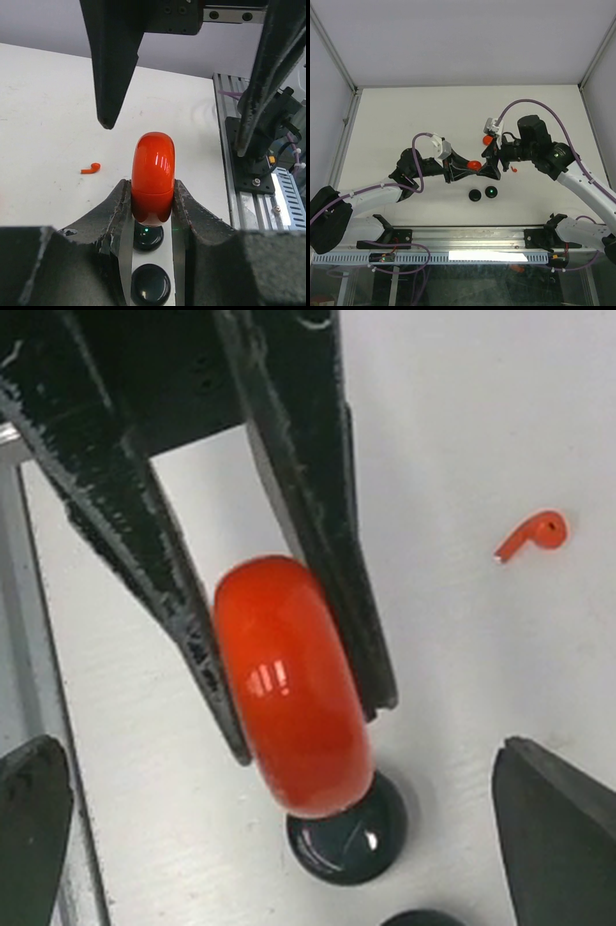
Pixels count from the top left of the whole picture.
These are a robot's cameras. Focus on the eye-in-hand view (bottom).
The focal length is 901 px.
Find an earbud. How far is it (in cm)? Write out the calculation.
Position in the image: (533, 532)
Endpoints: (501, 543), (566, 525)
Span in pixels = sqrt((566 - 501)^2 + (543 - 525)^2) = 67 px
Real span ≈ 2.8 cm
Distance from the camera = focal length * real span / span in pixels = 901 * 2.8 / 67 = 37.7 cm
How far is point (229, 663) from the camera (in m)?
0.159
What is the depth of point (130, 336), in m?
0.176
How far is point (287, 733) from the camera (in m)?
0.153
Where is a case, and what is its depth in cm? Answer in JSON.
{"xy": [294, 682], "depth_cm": 15.2}
